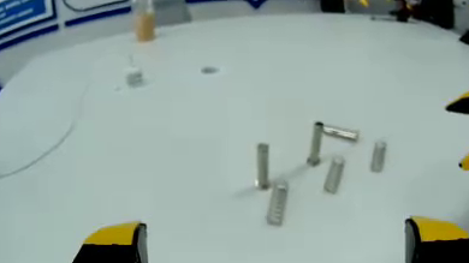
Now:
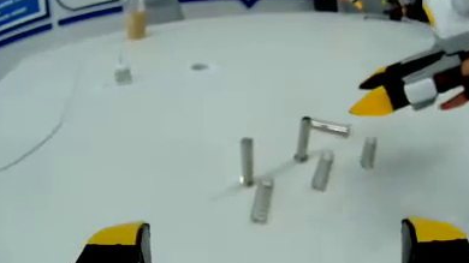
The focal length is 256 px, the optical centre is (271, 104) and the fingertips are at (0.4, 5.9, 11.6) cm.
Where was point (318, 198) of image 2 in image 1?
[329, 200]
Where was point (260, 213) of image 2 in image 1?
[275, 215]
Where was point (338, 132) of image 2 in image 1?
[347, 138]
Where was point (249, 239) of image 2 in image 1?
[262, 241]
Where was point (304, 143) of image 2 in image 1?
[317, 147]
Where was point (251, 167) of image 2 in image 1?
[267, 171]
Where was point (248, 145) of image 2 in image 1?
[264, 151]
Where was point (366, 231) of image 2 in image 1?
[374, 232]
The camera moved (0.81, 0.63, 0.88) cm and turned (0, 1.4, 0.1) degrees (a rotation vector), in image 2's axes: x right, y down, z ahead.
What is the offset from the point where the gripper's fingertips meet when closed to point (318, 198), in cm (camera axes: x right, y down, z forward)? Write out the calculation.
In image 1: (329, 200)
Lens distortion: small
Without the rotation = (329, 200) rotated by (0, -1.4, -0.1) degrees = (323, 199)
Parallax in x = 323 - 318 = 5 px, too small to triangulate
Depth ≈ 25.4 cm
Right of the camera ≈ 4.9 cm
Down from the camera ≈ 9.9 cm
Offset = (right, down, depth) - fingertips = (4.9, 9.9, 25.4) - (0.4, 5.9, 11.6) = (4.5, 4.0, 13.8) cm
Between the fingers? no
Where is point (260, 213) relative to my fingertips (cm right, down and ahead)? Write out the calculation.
In image 1: (275, 215)
Lens distortion: small
Without the rotation = (275, 215) rotated by (0, -1.4, -0.1) degrees = (269, 215)
Parallax in x = 269 - 260 = 9 px, too small to triangulate
Depth ≈ 23.4 cm
Right of the camera ≈ -1.1 cm
Down from the camera ≈ 10.6 cm
Offset = (right, down, depth) - fingertips = (-1.1, 10.6, 23.4) - (0.4, 5.9, 11.6) = (-1.5, 4.7, 11.8) cm
Between the fingers? no
